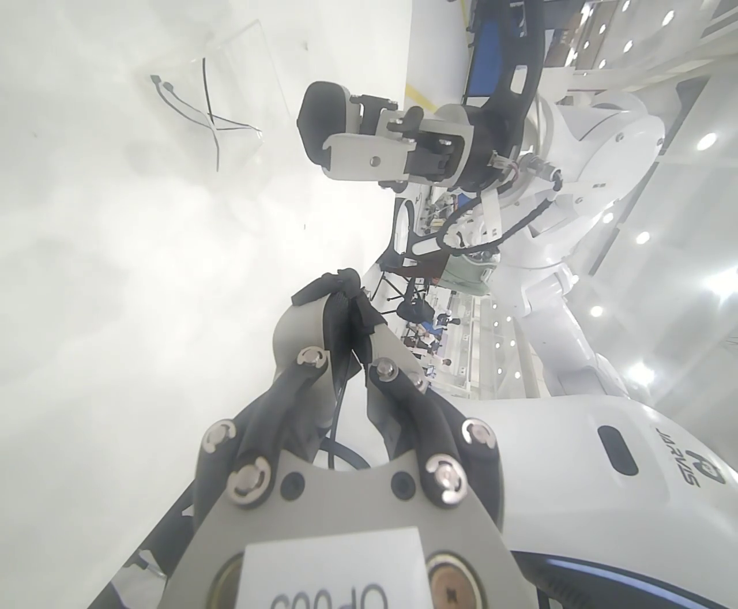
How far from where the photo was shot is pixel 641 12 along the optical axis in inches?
147.68

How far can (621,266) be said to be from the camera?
4.44m

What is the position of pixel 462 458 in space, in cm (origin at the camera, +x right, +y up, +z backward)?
(2.7, -4.0, -6.6)

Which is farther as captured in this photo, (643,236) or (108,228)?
(643,236)

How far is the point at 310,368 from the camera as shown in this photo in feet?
0.29

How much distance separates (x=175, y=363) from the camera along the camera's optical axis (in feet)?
0.81

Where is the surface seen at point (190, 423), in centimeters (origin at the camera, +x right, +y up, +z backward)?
(-17.9, -13.1, -27.9)

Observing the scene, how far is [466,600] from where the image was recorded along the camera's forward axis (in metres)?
0.04

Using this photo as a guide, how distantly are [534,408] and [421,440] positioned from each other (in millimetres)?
493

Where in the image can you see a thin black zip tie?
[339,397]

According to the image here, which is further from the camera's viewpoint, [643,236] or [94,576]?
[643,236]

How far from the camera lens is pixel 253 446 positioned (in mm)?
64

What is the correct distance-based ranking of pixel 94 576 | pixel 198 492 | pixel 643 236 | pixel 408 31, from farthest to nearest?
pixel 643 236
pixel 408 31
pixel 94 576
pixel 198 492

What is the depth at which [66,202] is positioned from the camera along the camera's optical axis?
0.16 metres

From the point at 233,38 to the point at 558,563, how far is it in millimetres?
654

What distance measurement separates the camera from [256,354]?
35.3 centimetres

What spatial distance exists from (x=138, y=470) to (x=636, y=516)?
52.5 cm

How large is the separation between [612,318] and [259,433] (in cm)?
626.4
